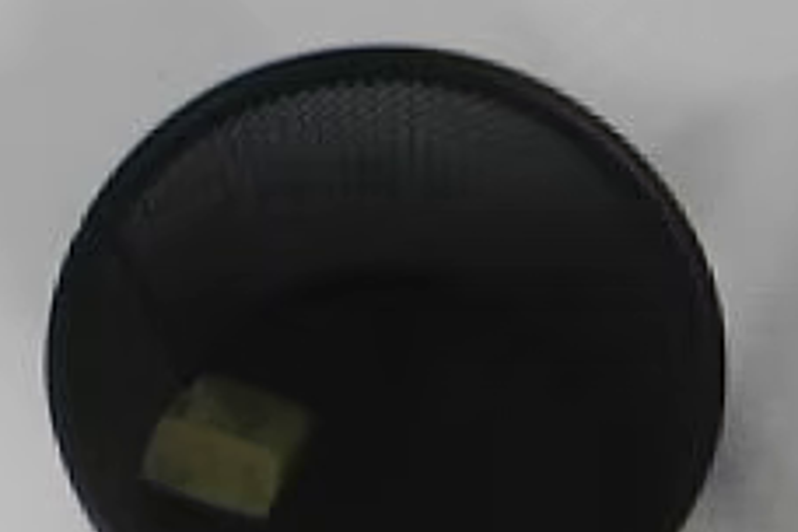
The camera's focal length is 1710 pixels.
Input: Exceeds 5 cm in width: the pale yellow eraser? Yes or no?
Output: no
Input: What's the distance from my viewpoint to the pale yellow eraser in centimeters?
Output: around 27.9 cm
